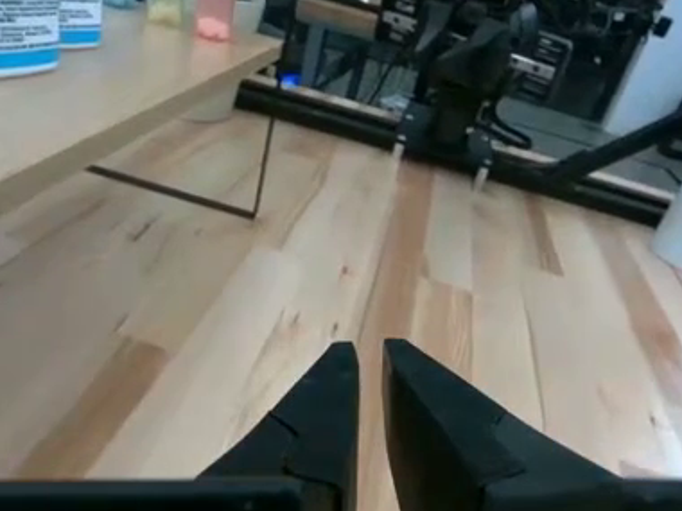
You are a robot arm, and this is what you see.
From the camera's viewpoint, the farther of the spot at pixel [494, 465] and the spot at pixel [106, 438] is the spot at pixel [106, 438].
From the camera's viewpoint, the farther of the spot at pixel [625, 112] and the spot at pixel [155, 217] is the spot at pixel [625, 112].
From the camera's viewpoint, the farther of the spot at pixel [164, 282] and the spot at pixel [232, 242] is the spot at pixel [232, 242].
